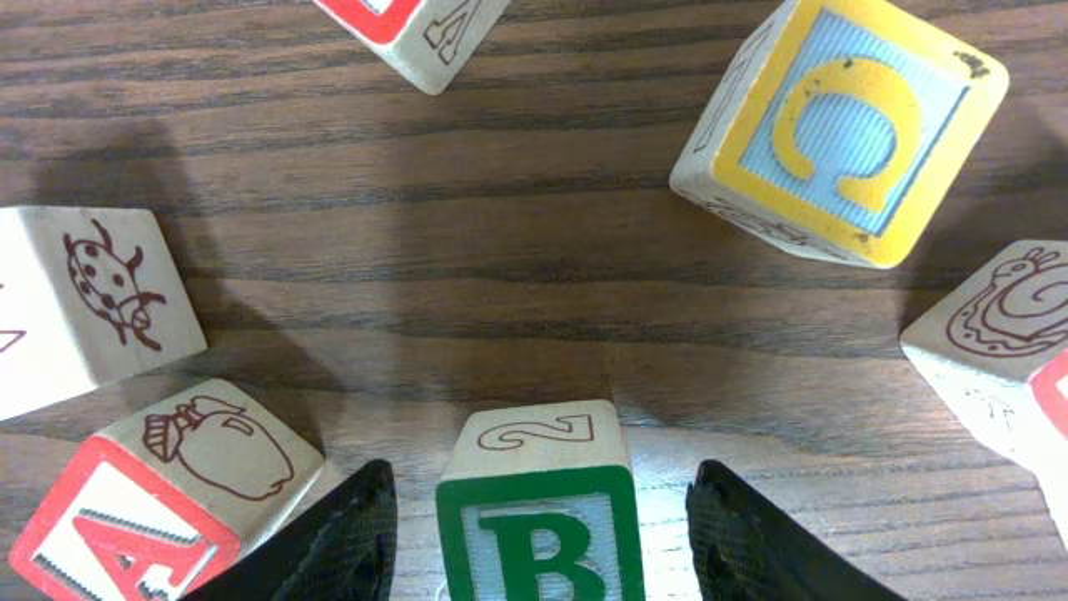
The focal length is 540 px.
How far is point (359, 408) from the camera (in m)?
0.112
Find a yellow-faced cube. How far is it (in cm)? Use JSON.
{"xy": [858, 97], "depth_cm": 7.0}
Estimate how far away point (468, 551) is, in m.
0.082
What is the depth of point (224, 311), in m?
0.110
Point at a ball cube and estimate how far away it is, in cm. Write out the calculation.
Pixel: (536, 489)
Edge pixels: (439, 514), (634, 498)
Size in the image = sqrt((634 - 439)**2 + (514 - 498)**2) = 196 px
Real size ~ 2.9 cm
Distance = focal length * real size / size in the image = 540 * 2.9 / 196 = 8.0 cm
